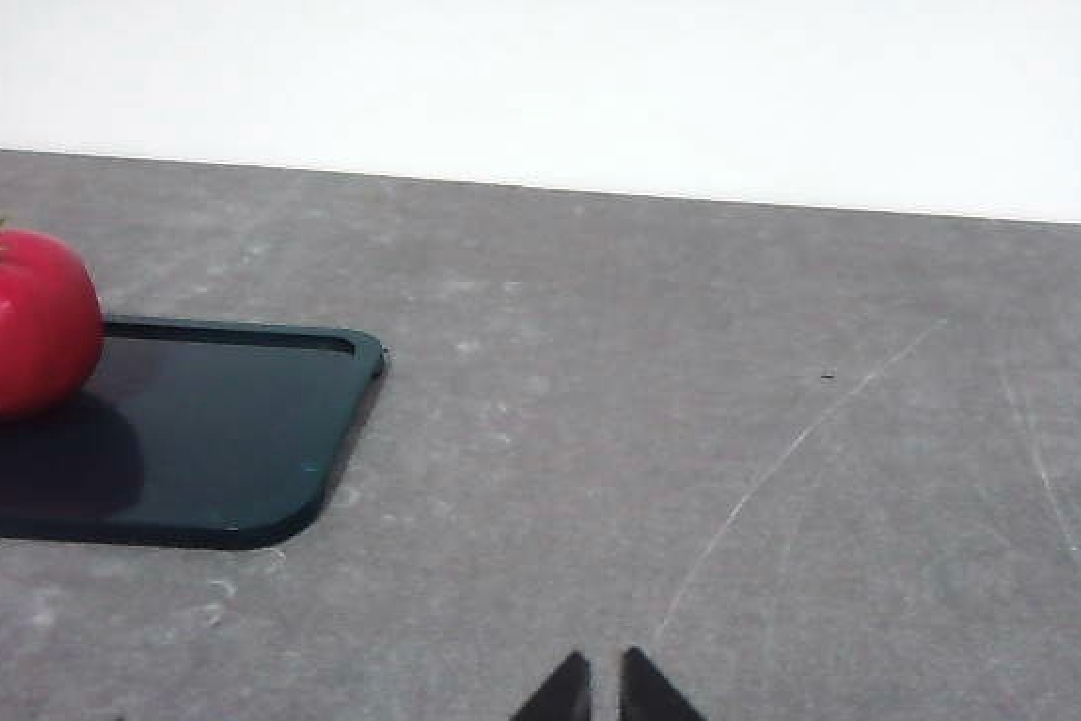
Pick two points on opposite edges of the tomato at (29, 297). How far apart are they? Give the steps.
Physical span ≈ 7.3 cm
Edges: (29, 231), (29, 412)
Span in pixels = 412 - 231 = 181 px
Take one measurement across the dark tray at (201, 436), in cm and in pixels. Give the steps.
Physical span ≈ 13.6 cm
Edges: (5, 423), (343, 441)
Span in pixels = sqrt((343 - 5)^2 + (441 - 423)^2) = 338 px
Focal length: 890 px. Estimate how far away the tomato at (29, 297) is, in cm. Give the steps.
Depth = focal length * physical span / span in pixels = 890 * 7.3 / 181 = 35.9 cm
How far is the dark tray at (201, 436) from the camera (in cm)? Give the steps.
Depth = focal length * physical span / span in pixels = 890 * 13.6 / 338 = 35.8 cm
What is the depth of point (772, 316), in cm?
52.2
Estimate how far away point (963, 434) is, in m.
0.421
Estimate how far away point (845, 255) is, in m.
0.620
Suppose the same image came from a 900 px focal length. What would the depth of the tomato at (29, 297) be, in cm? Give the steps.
Depth = focal length * physical span / span in pixels = 900 * 7.3 / 181 = 36.3 cm
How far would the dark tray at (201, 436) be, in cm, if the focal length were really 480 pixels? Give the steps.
Depth = focal length * physical span / span in pixels = 480 * 13.6 / 338 = 19.3 cm
